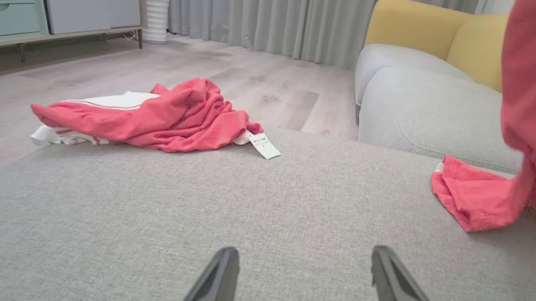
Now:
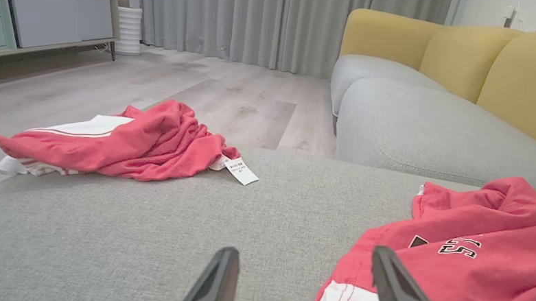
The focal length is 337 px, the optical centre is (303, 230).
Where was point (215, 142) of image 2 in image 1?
[239, 118]
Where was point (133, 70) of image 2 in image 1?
[159, 57]
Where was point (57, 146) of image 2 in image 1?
[90, 116]
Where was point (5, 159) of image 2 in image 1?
[41, 128]
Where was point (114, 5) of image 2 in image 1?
out of view
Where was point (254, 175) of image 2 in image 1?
[276, 151]
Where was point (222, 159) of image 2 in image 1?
[246, 134]
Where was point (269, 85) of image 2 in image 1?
[292, 74]
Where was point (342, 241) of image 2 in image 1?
[363, 213]
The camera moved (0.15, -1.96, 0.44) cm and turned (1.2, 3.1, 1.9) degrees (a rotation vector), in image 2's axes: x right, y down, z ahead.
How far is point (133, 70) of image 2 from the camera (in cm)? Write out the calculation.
Same point in image 1: (159, 57)
Lens distortion: small
With the camera's turn undone = (159, 57) rotated by (-1.2, -3.1, -1.9) degrees = (133, 67)
Shift in y = 67 − 70 = -3 px, too small to triangulate
Depth ≈ 238.0 cm
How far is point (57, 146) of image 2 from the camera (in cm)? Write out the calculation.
Same point in image 1: (90, 116)
Lens distortion: too large to triangulate
Depth ≈ 31.8 cm
